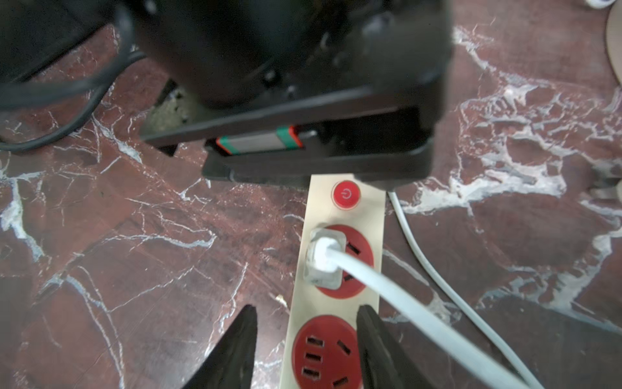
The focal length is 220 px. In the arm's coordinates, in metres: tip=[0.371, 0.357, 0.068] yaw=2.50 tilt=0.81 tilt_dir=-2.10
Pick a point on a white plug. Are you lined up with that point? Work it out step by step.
White plug: at (322, 273)
Spot straight below the gripper: (311, 311)
Gap right in the picture ≈ 0.007 m
Gap up in the picture ≈ 0.016 m
Picture right, in the arm's axes = (cos(yaw), sin(yaw)) = (cos(2.50), sin(2.50)) = (-0.801, 0.598)
Picture up, in the arm's axes = (-sin(yaw), cos(yaw)) = (-0.598, -0.801)
Move = gap right · picture right + gap up · picture up = 0.007 · (-0.801, 0.598) + 0.016 · (-0.598, -0.801) = (-0.015, -0.009) m
Target = tip + move = (0.371, 0.357) + (-0.015, -0.009) = (0.356, 0.348) m
Distance to move = √((-0.015)² + (-0.009)²) = 0.017 m
Lined up (within 0.02 m)? 0.017 < 0.02, so yes
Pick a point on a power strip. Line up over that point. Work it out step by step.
Power strip: at (338, 209)
Spot straight below the gripper: (311, 311)
Gap right in the picture ≈ 0.015 m
Gap up in the picture ≈ 0.050 m
Picture right, in the arm's axes = (cos(yaw), sin(yaw)) = (cos(2.50), sin(2.50)) = (-0.801, 0.598)
Picture up, in the arm's axes = (-sin(yaw), cos(yaw)) = (-0.598, -0.801)
Move = gap right · picture right + gap up · picture up = 0.015 · (-0.801, 0.598) + 0.050 · (-0.598, -0.801) = (-0.042, -0.031) m
Target = tip + move = (0.371, 0.357) + (-0.042, -0.031) = (0.329, 0.326) m
Distance to move = √((-0.042)² + (-0.031)²) = 0.052 m
Already lined up (within 0.02 m)? 0.052 ≥ 0.02, so no
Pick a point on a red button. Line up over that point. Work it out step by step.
Red button: at (346, 192)
Spot straight below the gripper: (311, 311)
Gap right in the picture ≈ 0.021 m
Gap up in the picture ≈ 0.059 m
Picture right, in the arm's axes = (cos(yaw), sin(yaw)) = (cos(2.50), sin(2.50)) = (-0.801, 0.598)
Picture up, in the arm's axes = (-sin(yaw), cos(yaw)) = (-0.598, -0.801)
Move = gap right · picture right + gap up · picture up = 0.021 · (-0.801, 0.598) + 0.059 · (-0.598, -0.801) = (-0.052, -0.035) m
Target = tip + move = (0.371, 0.357) + (-0.052, -0.035) = (0.319, 0.322) m
Distance to move = √((-0.052)² + (-0.035)²) = 0.063 m
Already lined up (within 0.02 m)? 0.063 ≥ 0.02, so no
